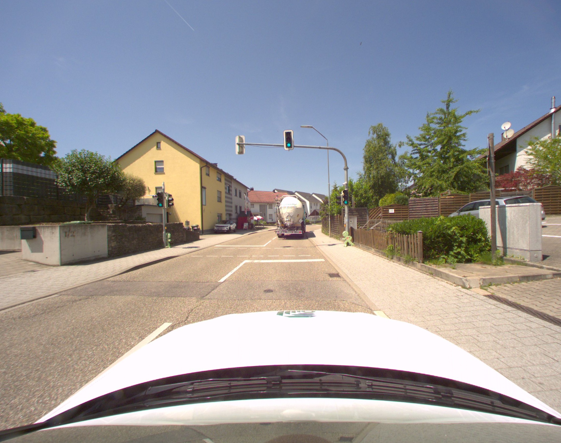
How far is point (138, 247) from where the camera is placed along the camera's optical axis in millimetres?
11706

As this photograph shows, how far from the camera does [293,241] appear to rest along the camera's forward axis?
18.5 m

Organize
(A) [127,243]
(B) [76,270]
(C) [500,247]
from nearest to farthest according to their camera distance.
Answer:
(C) [500,247] → (B) [76,270] → (A) [127,243]

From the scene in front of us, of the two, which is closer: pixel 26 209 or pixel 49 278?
pixel 49 278

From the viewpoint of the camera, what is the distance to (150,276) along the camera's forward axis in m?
7.02

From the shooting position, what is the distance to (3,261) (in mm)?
7836

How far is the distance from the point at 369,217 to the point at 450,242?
34.6 feet

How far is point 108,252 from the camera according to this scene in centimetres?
991

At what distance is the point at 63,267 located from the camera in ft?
25.8

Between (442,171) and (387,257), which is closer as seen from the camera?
(387,257)

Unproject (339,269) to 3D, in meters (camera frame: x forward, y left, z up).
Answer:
(7.26, -1.84, -1.47)

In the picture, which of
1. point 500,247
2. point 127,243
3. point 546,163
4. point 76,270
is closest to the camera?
point 500,247

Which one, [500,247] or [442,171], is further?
[442,171]

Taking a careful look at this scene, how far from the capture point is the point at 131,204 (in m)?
19.3

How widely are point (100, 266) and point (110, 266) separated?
0.34 m

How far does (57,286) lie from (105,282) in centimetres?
89

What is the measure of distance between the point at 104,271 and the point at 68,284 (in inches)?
53.6

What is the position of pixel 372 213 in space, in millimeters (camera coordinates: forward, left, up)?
(16523, -6612, 538)

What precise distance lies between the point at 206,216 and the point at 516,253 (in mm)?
25150

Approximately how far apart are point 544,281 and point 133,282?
9043mm

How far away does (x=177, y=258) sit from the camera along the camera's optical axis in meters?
10.4

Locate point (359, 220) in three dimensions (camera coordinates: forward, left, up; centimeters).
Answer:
(1671, -569, 6)

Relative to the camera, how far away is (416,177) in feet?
85.9
